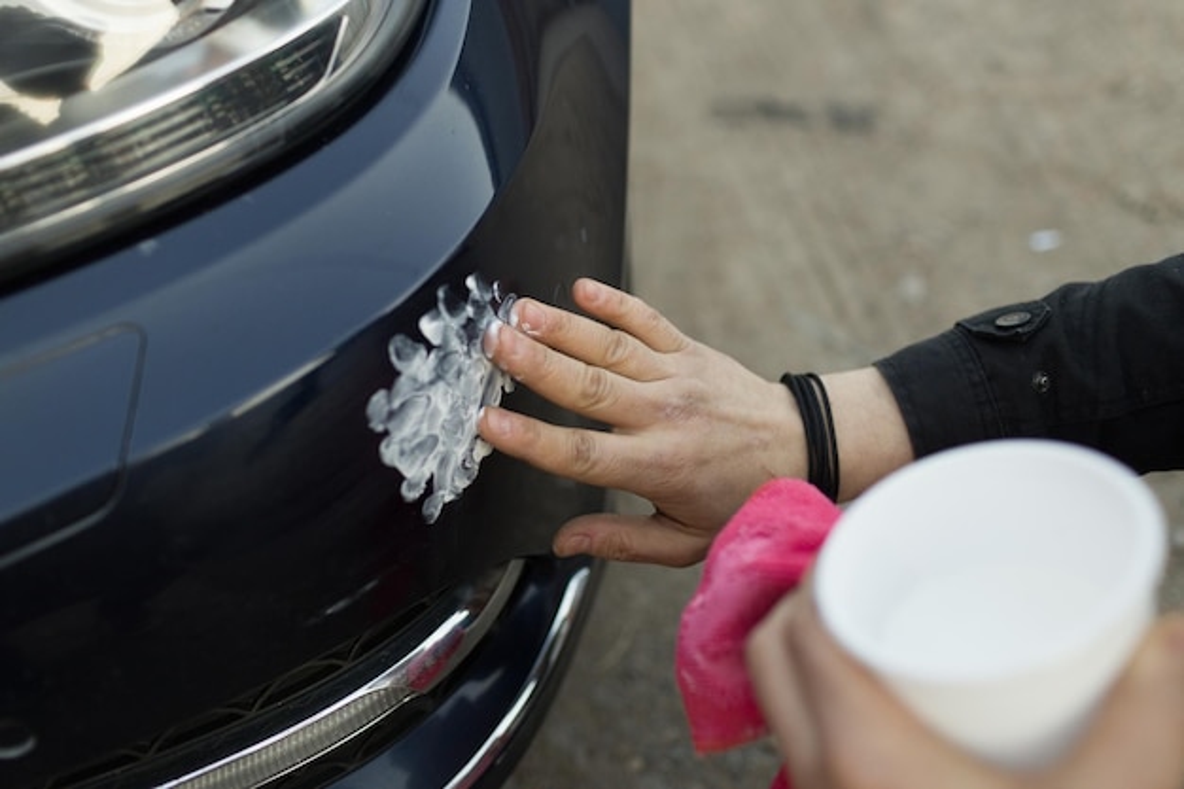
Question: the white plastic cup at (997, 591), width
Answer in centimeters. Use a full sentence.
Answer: The white plastic cup at (997, 591) is approximately 9.4 cm in width.

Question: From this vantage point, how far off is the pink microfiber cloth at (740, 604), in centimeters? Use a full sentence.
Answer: From where the picture was taken, the pink microfiber cloth at (740, 604) is about 60.9 cm away.

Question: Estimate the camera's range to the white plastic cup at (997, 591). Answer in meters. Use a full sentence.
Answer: The z-distance from the camera to the white plastic cup at (997, 591) is 0.552 m.

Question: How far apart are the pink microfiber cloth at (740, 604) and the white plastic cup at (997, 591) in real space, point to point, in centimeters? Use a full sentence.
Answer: The distance of the pink microfiber cloth at (740, 604) from the white plastic cup at (997, 591) is about 8.9 cm.

